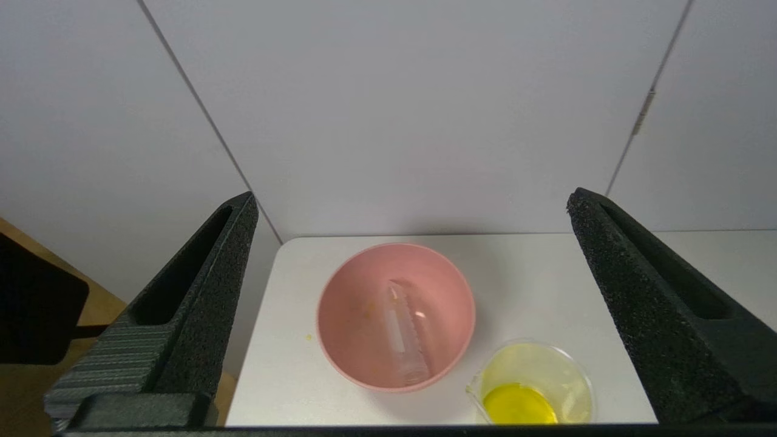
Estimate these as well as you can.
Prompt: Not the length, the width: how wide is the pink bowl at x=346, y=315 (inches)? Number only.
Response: 5.9

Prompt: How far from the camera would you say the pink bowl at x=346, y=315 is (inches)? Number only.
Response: 16.4

